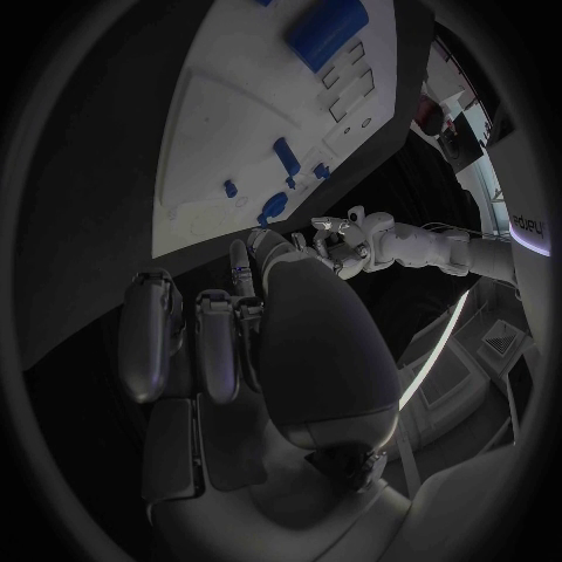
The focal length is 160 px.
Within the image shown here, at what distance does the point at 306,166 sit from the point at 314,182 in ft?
0.324

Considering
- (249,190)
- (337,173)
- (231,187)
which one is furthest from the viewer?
(337,173)

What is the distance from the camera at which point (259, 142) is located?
0.457 ft

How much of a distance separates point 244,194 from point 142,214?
14.0cm

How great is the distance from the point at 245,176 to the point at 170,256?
0.570 ft

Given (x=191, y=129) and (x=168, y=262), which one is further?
(x=168, y=262)

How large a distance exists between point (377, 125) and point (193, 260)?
0.470m

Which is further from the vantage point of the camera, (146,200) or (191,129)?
(146,200)

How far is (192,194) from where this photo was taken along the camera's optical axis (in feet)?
0.463

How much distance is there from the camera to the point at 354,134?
0.755ft

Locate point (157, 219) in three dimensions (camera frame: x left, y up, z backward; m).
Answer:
(0.139, 0.057, -0.147)

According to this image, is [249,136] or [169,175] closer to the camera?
[169,175]

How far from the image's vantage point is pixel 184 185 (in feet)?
0.405

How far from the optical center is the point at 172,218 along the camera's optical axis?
165mm

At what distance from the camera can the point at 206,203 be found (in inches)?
7.42

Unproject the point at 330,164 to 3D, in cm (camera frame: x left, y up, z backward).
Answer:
(-12.1, 21.0, -30.7)

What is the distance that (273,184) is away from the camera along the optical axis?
24.7cm

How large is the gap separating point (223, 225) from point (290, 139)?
0.544 ft

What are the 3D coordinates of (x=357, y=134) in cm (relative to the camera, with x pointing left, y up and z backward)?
(-15.9, 23.2, -23.5)

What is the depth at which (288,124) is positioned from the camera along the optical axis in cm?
14.0

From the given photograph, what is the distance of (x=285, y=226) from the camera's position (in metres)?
0.536

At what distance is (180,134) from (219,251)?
0.301 metres

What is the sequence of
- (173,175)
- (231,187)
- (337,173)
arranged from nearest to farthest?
(173,175) < (231,187) < (337,173)
